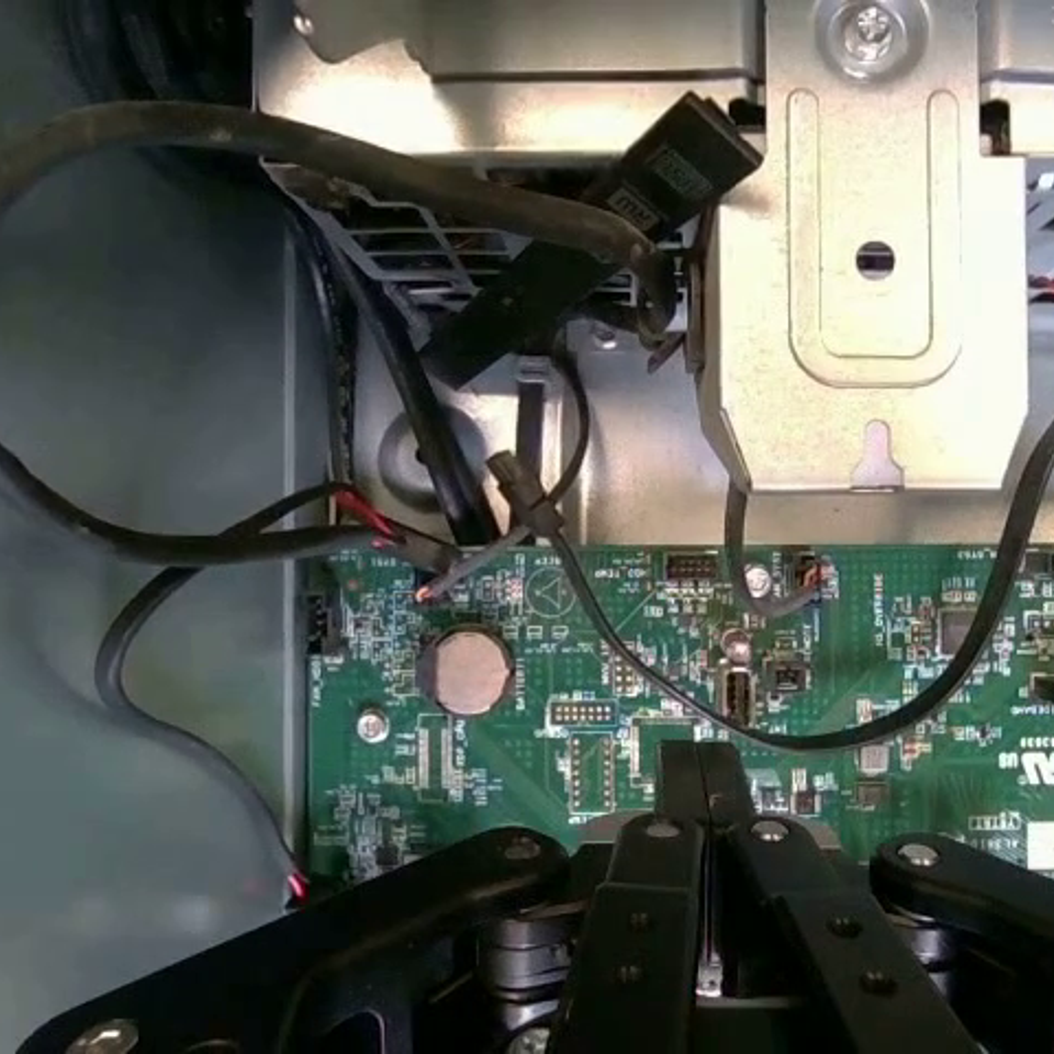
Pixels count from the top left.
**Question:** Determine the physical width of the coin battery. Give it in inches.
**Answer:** 0.9 inches

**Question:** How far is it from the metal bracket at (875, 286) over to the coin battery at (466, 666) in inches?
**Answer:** 5.1 inches

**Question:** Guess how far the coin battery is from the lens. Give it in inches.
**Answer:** 8.2 inches

